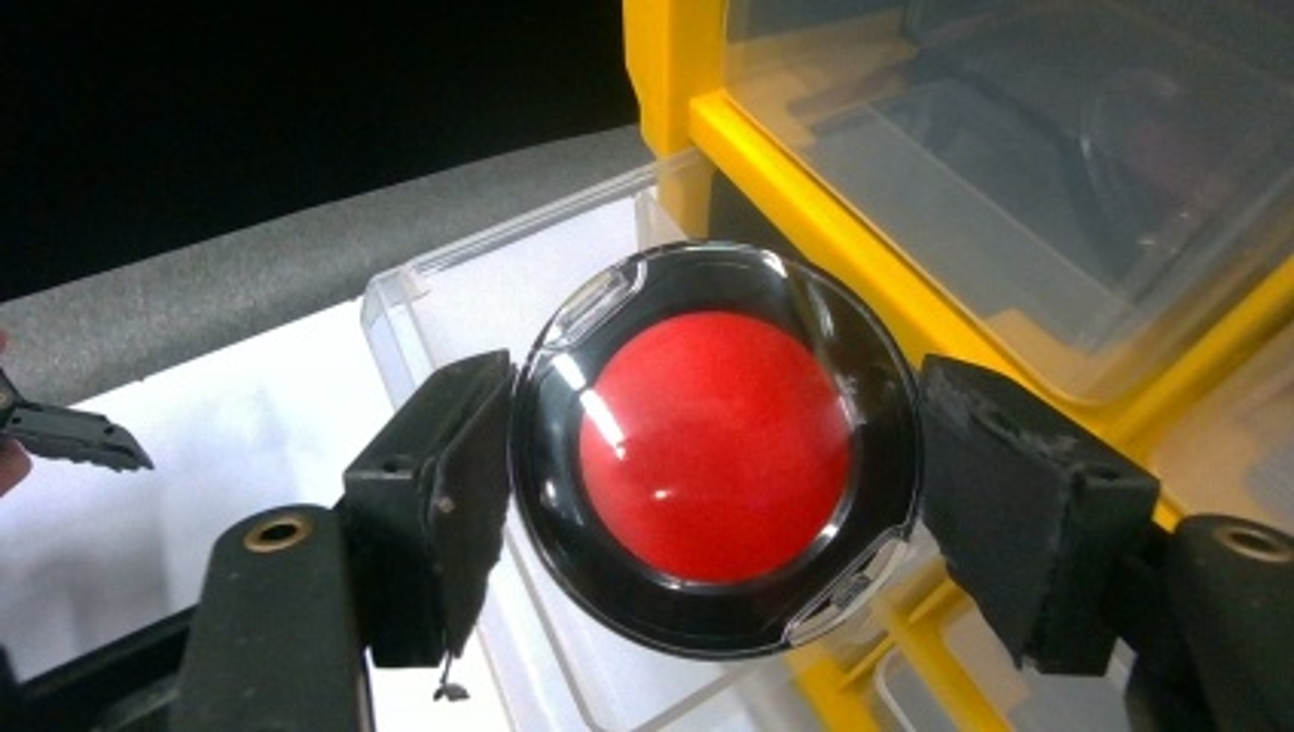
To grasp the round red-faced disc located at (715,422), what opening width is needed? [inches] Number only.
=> 1.3
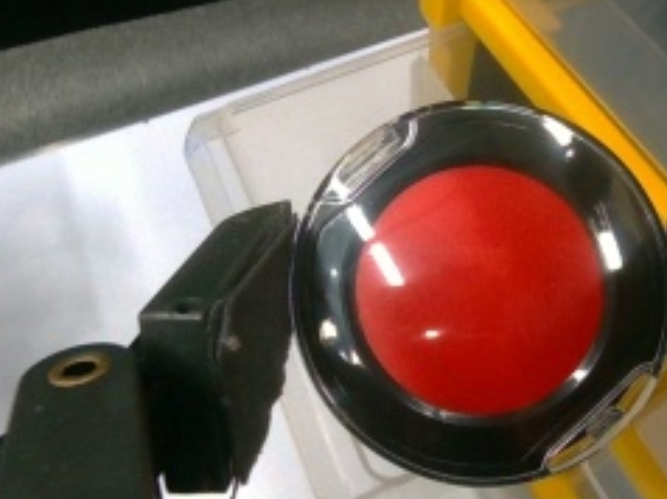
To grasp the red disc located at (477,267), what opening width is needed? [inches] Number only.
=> 1.3
